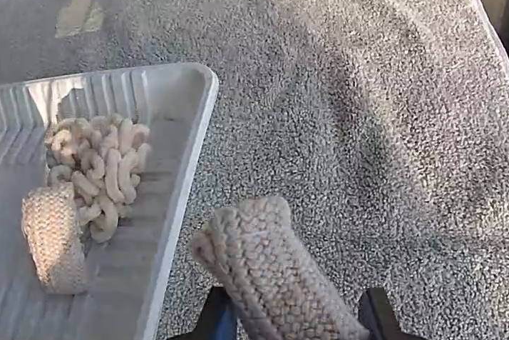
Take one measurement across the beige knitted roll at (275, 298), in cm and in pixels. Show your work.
True size ≈ 2.4 cm
Endpoints: (240, 321), (321, 269)
Apparent size = √((321 − 240)² + (321 − 269)²) = 96 px
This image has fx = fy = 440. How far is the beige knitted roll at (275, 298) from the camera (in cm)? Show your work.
Distance from the camera = focal length × true size / apparent size = 440 × 2.4 / 96 = 11.0 cm
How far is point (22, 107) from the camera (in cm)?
27.7
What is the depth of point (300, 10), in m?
0.34
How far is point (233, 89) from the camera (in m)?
0.29
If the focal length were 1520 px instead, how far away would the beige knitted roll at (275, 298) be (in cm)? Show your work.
Distance from the camera = focal length × true size / apparent size = 1520 × 2.4 / 96 = 38.0 cm
